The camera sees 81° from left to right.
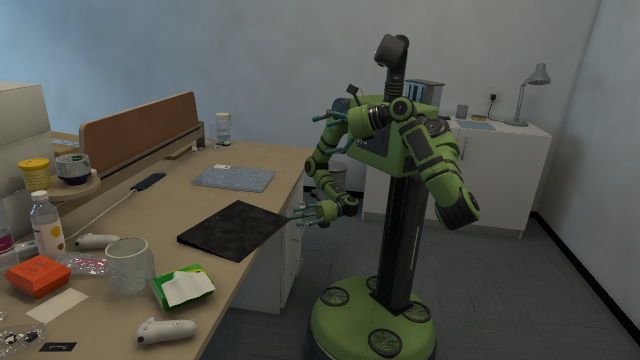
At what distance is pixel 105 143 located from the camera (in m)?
1.288

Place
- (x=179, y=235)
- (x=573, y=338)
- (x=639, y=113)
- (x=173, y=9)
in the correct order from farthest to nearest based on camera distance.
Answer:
(x=173, y=9) → (x=639, y=113) → (x=573, y=338) → (x=179, y=235)

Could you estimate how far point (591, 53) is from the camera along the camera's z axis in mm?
2601

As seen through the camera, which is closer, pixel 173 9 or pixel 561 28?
pixel 561 28

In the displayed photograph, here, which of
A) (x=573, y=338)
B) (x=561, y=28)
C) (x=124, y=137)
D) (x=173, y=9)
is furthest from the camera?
(x=173, y=9)

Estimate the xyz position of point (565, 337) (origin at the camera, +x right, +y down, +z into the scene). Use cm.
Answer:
(124.3, 79.8, 190.2)

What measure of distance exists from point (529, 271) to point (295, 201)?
1637 millimetres

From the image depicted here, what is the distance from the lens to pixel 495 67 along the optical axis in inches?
110.14

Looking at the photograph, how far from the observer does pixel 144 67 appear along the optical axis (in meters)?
3.216

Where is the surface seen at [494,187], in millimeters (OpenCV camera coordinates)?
(1248, 54, 2687)

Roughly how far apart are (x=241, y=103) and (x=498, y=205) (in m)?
2.189

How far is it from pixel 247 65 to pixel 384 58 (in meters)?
2.147

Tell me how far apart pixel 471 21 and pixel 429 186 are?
2308 millimetres

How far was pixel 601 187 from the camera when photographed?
2.329 meters

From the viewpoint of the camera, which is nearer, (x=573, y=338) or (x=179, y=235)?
(x=179, y=235)

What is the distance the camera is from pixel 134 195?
4.780 feet

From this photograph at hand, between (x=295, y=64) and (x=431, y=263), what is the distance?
1.827m

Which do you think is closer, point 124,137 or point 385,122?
point 385,122

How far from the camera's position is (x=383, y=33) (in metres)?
2.831

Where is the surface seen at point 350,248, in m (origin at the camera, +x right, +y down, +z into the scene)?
(0.208, 0.468, 2.565)

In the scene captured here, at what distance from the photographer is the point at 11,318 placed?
2.760 feet

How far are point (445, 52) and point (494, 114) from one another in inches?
24.38

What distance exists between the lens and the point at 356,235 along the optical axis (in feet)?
8.963
